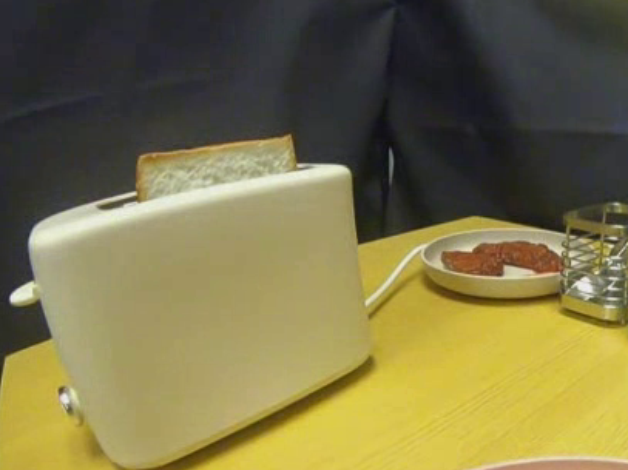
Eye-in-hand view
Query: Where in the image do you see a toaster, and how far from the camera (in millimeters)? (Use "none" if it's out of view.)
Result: (201, 310), 297 mm
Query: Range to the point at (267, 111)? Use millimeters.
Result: around 1005 mm
